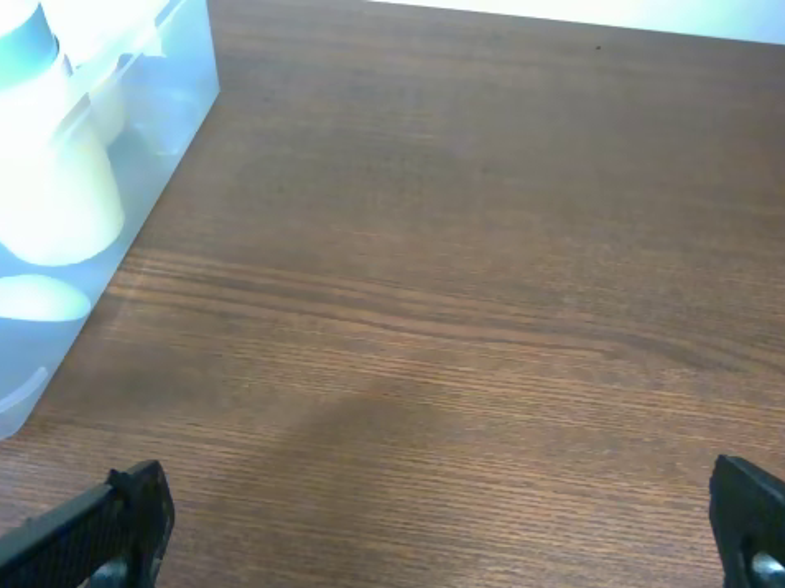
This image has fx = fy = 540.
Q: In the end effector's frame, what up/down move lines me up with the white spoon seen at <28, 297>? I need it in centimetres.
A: 2.1 cm down
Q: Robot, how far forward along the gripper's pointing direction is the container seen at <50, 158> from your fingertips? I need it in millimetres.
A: 150 mm
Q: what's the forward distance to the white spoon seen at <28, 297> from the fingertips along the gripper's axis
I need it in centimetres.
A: 12.7 cm
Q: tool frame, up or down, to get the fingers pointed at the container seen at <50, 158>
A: Up
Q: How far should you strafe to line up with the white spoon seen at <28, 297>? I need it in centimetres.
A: 16.7 cm left
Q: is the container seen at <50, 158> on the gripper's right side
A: No
